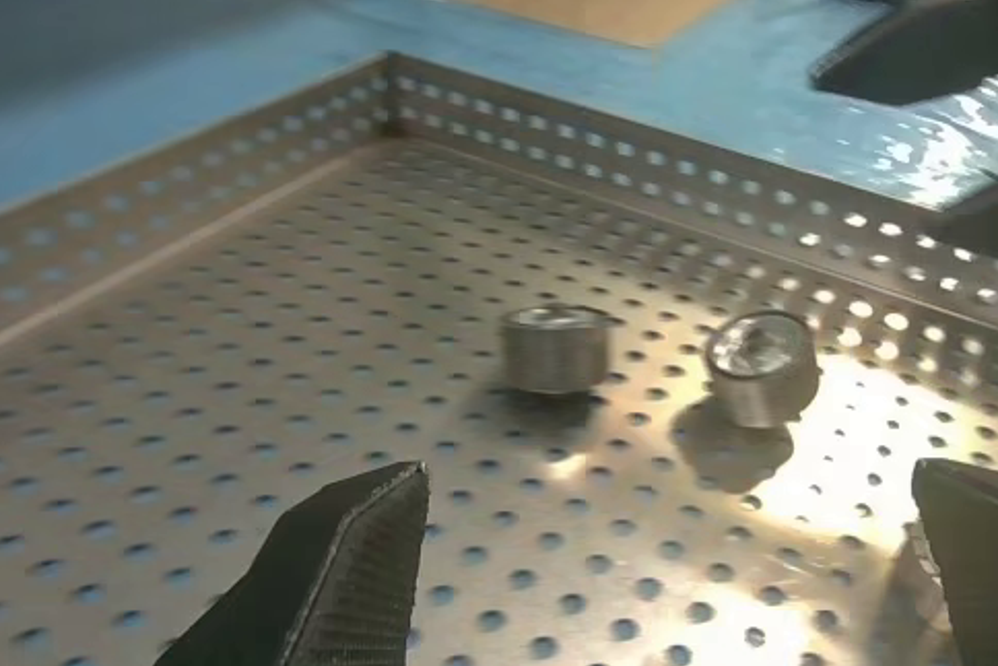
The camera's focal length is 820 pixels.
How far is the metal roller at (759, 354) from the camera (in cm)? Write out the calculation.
Actual size ≈ 3.7 cm
Edges: (752, 315), (774, 426)
Apparent size = sqrt((774 - 752)^2 + (426 - 315)^2) = 113 px
Depth = focal length * actual size / apparent size = 820 * 3.7 / 113 = 26.8 cm
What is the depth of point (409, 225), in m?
0.345
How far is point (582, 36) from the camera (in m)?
0.537
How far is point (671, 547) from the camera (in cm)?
22.4
